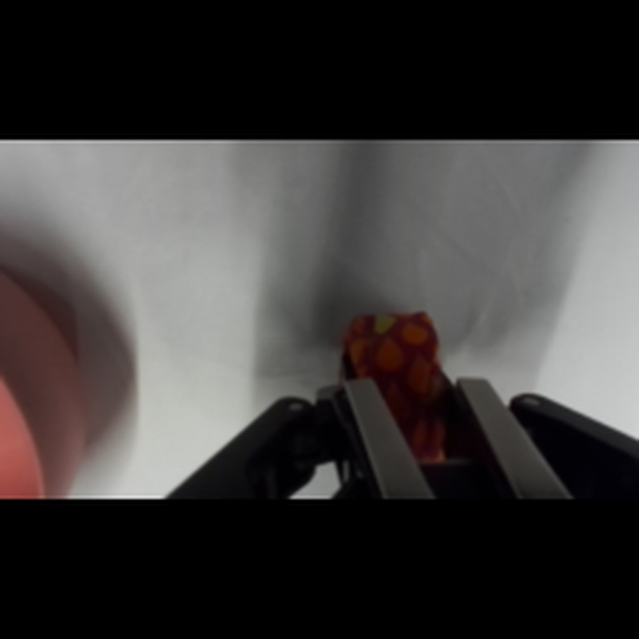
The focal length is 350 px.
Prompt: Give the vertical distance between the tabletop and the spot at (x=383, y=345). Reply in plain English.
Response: Measured up from the tabletop, the spot at (x=383, y=345) is at 36 mm.

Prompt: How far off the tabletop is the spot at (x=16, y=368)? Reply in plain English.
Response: The spot at (x=16, y=368) is 52 mm above the tabletop.

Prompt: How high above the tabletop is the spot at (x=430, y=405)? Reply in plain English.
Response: The spot at (x=430, y=405) is 48 mm above the tabletop.

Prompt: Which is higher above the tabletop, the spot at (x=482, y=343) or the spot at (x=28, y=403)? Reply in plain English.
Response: Of the spot at (x=482, y=343) and the spot at (x=28, y=403), the spot at (x=28, y=403) is higher.

